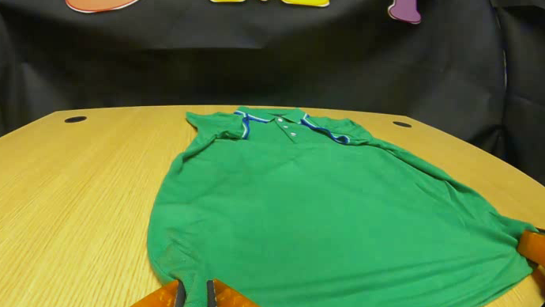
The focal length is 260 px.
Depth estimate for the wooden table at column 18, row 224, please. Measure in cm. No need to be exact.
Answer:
14
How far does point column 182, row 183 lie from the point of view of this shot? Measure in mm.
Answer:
256
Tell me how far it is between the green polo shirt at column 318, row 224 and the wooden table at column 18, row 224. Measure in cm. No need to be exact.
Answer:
29
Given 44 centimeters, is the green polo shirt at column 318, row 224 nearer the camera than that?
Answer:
Yep
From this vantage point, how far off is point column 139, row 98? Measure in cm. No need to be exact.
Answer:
64
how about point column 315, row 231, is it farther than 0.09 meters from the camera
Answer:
Yep
